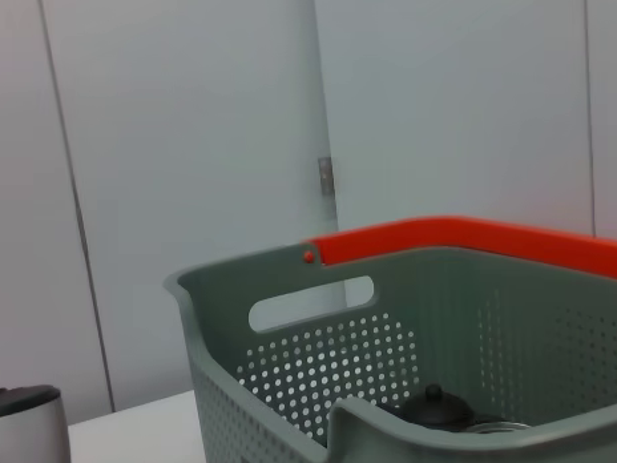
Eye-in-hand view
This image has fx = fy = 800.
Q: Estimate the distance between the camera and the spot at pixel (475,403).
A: Approx. 64.1 cm.
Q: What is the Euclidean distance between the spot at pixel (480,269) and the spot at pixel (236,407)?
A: Approx. 24.5 cm.
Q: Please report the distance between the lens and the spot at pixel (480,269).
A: Approx. 61.1 cm.
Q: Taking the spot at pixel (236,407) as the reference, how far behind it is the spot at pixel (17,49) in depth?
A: Approx. 28.9 cm.
